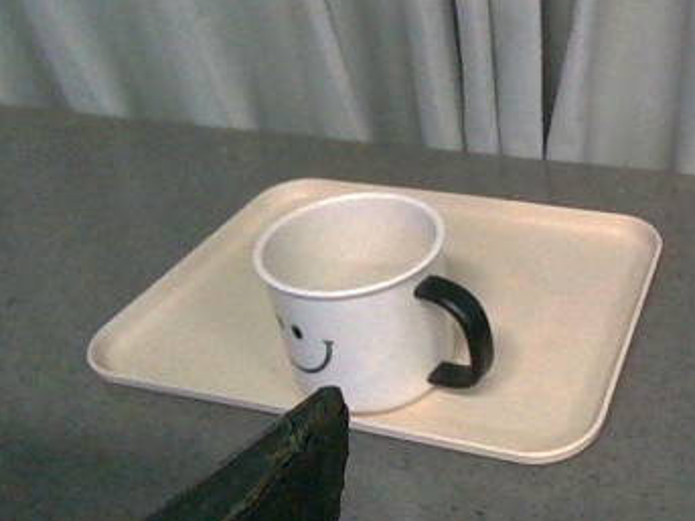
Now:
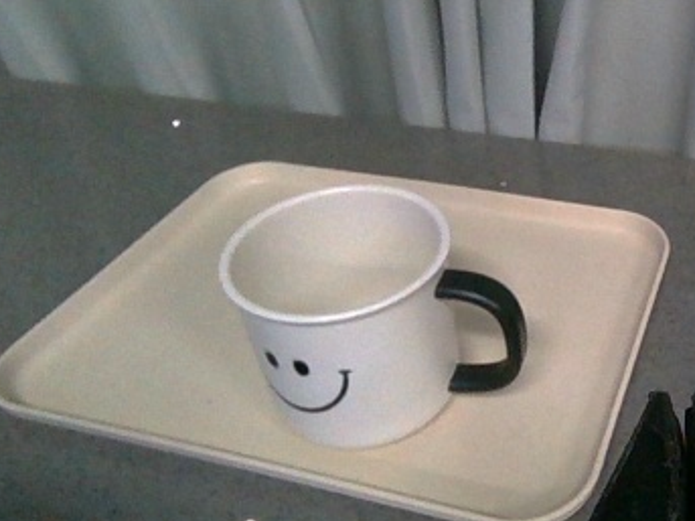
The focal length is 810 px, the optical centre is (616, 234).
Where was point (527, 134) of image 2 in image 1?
[536, 155]
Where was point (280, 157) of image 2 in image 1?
[315, 176]
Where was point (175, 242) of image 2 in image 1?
[231, 246]
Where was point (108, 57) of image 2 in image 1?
[161, 93]
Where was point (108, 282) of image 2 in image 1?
[177, 278]
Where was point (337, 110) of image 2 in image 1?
[366, 136]
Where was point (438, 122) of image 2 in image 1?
[457, 146]
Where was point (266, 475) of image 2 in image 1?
hidden
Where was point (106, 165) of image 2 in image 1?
[164, 185]
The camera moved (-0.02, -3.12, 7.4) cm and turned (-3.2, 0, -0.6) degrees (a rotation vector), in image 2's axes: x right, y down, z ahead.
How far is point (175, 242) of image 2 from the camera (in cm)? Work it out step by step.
Same point in image 1: (231, 246)
Lens distortion: small
With the camera's turn undone = (231, 246) rotated by (3.2, 0, 0.6) degrees = (231, 197)
Disparity in x = 231 - 175 = 56 px
Pixels from centre = 231 - 616 = -385 px
Depth = (focal length * move right - pixels from centre * move ahead) / disparity = (810 * (-0.02) - (-385) * 7.4) / 56 = (-16.2 - (-2849)) / 56 = 2832.8 / 56 = 50.6 cm
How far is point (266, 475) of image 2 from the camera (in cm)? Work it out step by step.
Same point in image 1: hidden, so can't triangulate
Depth by eye ~ 35.3 cm
